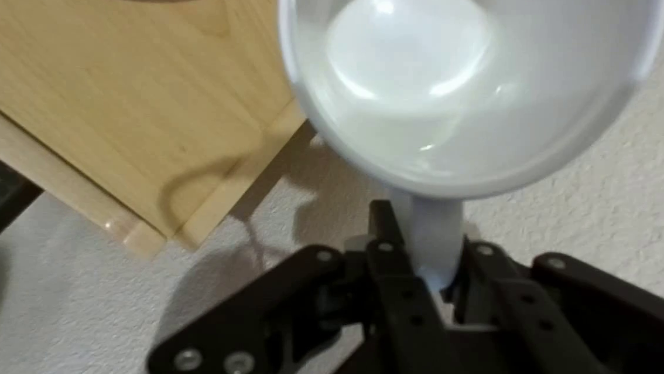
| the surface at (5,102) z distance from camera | 19.5 cm |
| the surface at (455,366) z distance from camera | 7.5 cm |
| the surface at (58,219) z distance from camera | 68.7 cm |
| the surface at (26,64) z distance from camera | 19.6 cm |
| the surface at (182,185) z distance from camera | 26.1 cm |
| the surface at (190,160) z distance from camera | 25.9 cm |
